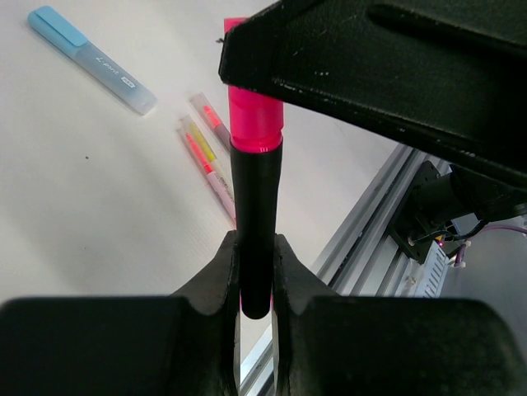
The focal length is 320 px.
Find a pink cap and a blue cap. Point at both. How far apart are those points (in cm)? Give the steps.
Pink cap: pixel (257, 115), depth ≈ 8.7 cm
Blue cap: pixel (44, 20), depth ≈ 26.3 cm
Offset across the image ≈ 22.0 cm
Depth offset = 26.3 - 8.7 = 17.6 cm
Total distance = sqrt(offset across the image^2 + depth offset^2) = sqrt(22.0^2 + 17.6^2) = 28.2 cm
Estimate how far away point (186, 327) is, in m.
0.044
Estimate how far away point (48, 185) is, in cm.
23.3
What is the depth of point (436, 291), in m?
0.431
